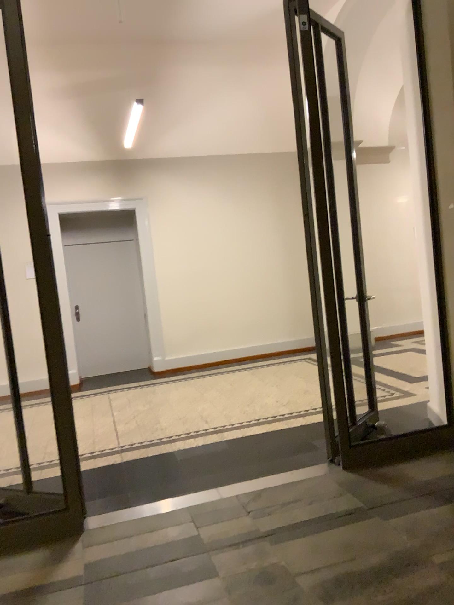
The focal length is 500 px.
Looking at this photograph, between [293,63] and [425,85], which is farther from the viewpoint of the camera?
[425,85]

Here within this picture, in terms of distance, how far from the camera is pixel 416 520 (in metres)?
2.59

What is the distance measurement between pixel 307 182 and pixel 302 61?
0.74 metres

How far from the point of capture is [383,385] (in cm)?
467

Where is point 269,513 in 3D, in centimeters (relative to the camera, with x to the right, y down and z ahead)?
(25, 122, 283)

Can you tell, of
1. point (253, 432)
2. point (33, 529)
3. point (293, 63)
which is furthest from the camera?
point (253, 432)

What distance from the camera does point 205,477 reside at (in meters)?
3.39

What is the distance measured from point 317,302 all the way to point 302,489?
118 cm

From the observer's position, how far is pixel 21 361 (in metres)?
3.18

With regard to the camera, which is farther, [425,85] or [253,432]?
[253,432]

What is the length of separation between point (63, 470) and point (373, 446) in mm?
1983

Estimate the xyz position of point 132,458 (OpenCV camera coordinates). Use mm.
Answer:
(-711, 1237, 3832)

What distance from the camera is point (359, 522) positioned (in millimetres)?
2631

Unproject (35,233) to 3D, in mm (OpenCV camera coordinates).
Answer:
(-1059, -344, 2803)

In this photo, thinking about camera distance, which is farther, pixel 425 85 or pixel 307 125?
pixel 425 85

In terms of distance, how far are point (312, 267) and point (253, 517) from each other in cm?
158

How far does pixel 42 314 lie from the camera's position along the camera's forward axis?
2797 millimetres

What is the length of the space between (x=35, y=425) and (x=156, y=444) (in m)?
1.12

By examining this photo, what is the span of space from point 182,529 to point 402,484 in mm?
1312

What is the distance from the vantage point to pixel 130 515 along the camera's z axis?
2.96 m

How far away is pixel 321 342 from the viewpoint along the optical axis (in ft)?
11.1

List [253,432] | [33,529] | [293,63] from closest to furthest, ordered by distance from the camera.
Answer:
[33,529] < [293,63] < [253,432]

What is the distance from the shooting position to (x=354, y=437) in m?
3.45
